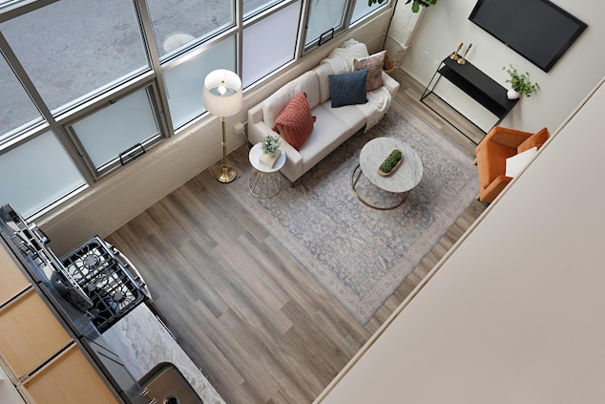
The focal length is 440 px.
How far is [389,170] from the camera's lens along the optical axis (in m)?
4.64

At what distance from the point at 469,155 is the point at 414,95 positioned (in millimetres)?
1104

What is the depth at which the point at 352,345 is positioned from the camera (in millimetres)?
4121

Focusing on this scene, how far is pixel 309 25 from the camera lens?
15.5 feet

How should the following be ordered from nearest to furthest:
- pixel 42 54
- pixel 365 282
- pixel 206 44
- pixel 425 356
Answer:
pixel 425 356 → pixel 42 54 → pixel 206 44 → pixel 365 282

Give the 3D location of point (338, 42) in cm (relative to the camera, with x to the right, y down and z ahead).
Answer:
(43, -189, 522)

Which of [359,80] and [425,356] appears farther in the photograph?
[359,80]

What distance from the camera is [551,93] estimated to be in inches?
192

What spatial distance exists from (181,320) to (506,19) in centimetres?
460

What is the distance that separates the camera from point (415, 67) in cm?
600

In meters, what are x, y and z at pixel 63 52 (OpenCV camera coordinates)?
(-1.53, -0.96, 2.81)

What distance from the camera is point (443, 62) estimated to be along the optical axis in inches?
214

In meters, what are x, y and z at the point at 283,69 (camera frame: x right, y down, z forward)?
(-0.20, -1.45, 4.81)

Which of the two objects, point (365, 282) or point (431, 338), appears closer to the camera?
point (431, 338)

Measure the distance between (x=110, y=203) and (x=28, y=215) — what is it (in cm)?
69

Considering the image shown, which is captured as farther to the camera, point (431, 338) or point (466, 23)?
point (466, 23)

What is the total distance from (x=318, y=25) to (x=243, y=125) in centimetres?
138

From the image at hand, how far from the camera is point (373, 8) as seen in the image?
544 centimetres

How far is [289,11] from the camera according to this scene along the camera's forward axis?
433 cm

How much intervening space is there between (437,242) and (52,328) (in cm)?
379

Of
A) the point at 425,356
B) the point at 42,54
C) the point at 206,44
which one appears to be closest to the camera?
the point at 425,356

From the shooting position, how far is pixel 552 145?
159 centimetres

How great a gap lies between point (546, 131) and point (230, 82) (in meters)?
3.27
